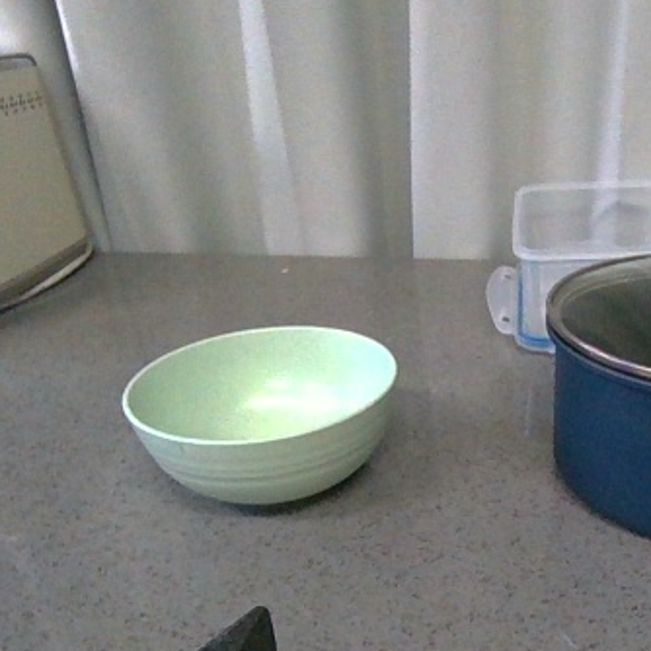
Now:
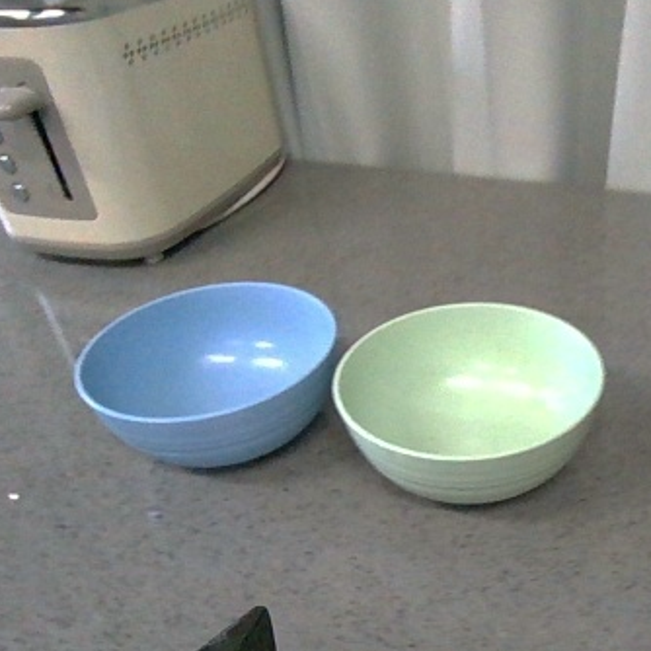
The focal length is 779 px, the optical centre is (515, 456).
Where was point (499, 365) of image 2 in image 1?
[303, 387]
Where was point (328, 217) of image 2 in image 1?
[136, 295]
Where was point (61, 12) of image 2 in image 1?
out of view
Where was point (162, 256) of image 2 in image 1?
out of view
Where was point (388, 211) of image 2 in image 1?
[199, 287]
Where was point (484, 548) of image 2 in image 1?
[289, 543]
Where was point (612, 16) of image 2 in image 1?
[401, 104]
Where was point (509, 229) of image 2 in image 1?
[320, 293]
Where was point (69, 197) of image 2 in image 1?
out of view
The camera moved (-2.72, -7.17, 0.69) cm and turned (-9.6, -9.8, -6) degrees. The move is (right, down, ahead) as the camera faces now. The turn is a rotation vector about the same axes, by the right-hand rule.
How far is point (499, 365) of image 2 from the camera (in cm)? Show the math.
Same point in image 1: (303, 387)
Lens distortion: small
Corrected for the turn = (303, 387) rotated by (9.6, 9.8, 6) degrees = (452, 241)
Disparity in y = 241 - 365 = -124 px
Pixels from centre = 241 - 456 = -215 px
Depth = (focal length × move down - pixels from centre × move ahead) / disparity = (779 × (-7.17) - (-215) × 0.69) / (-124) = (-5585.43 - (-148.35)) / (-124) = -5437.08 / (-124) = 43.8 cm
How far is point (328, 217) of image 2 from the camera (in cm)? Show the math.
Same point in image 1: (136, 295)
Lens distortion: small
Corrected for the turn = (136, 295) rotated by (9.6, 9.8, 6) degrees = (299, 136)
Disparity in y = 136 - 217 = -81 px
Pixels from centre = 136 - 456 = -320 px
Depth = (focal length × move down - pixels from centre × move ahead) / disparity = (779 × (-7.17) - (-320) × 0.69) / (-81) = (-5585.43 - (-220.8)) / (-81) = -5364.63 / (-81) = 66.2 cm
